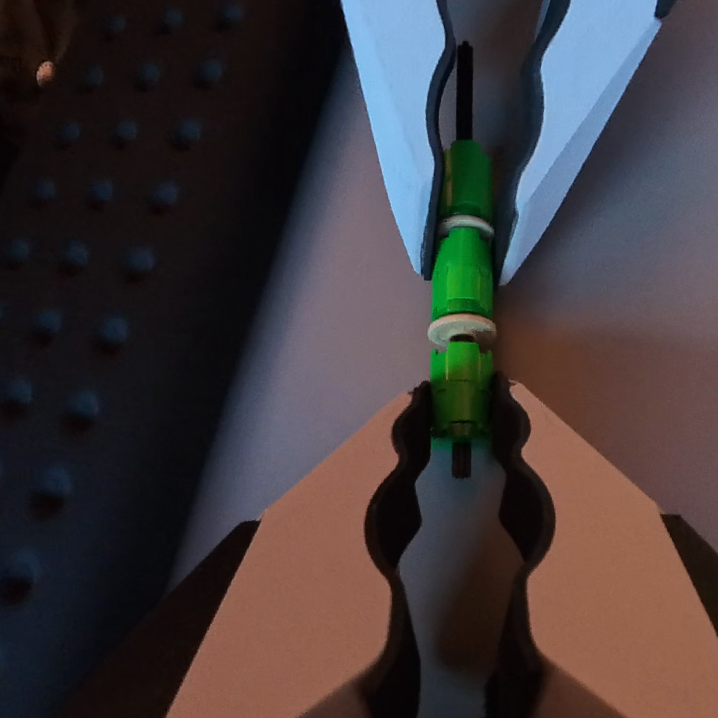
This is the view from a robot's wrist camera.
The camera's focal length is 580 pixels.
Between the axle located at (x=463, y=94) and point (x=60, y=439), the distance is 0.15 metres.
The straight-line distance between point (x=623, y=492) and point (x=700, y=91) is 0.13 metres.
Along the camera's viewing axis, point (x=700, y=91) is 0.16 metres out.
